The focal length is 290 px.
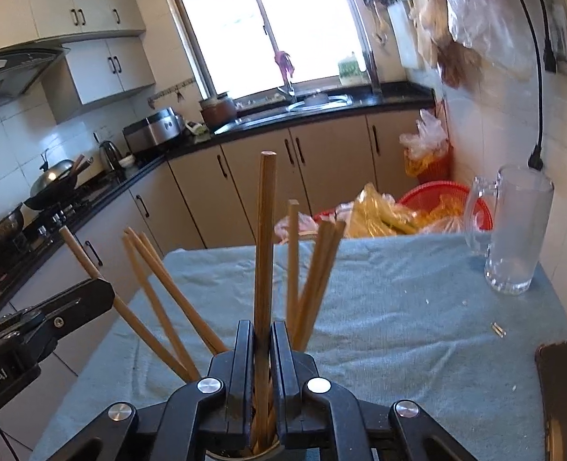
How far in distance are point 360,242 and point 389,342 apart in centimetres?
19.8

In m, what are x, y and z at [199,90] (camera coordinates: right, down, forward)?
(-0.550, -0.974, 1.750)

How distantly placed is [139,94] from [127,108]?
0.143 meters

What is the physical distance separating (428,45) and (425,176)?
0.524 meters

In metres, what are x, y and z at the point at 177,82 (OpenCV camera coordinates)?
(-0.712, -1.059, 1.734)

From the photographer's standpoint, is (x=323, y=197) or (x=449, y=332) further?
(x=323, y=197)

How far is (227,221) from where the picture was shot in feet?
5.417

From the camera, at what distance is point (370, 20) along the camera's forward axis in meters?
1.297

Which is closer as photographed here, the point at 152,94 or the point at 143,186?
the point at 143,186

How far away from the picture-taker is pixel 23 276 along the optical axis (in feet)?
2.136

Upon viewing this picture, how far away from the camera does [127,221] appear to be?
1180 mm

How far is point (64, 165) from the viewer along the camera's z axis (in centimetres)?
101.5

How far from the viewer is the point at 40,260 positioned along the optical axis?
2.398ft

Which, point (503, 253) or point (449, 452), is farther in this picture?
point (503, 253)

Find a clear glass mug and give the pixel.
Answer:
(517, 230)

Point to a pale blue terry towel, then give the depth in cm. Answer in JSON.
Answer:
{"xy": [402, 328], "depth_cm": 30.2}

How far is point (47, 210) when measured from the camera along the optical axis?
3.335 ft

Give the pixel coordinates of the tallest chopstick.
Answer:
(265, 230)

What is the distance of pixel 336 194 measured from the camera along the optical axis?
1.415 metres

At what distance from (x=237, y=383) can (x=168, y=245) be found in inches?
59.39
